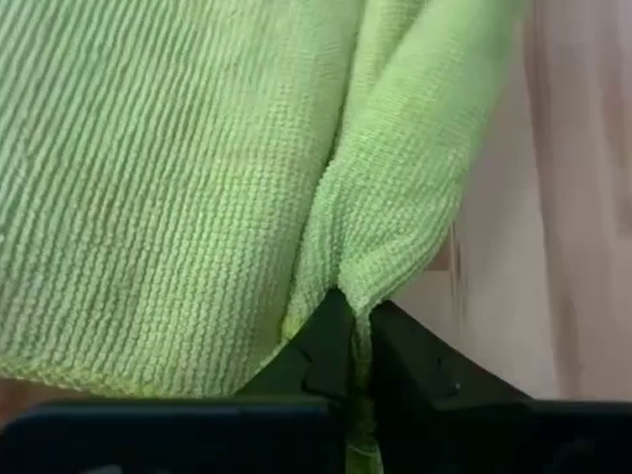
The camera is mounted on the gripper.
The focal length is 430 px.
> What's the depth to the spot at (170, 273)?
Approximately 9.2 cm.
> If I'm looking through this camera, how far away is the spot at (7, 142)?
I'd estimate 8.6 cm.
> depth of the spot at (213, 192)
Somewhere near 9.7 cm.
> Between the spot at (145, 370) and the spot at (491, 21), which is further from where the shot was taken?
I'd go with the spot at (491, 21).
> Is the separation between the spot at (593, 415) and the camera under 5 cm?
yes
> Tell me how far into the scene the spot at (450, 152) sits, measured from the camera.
About 10.7 cm.
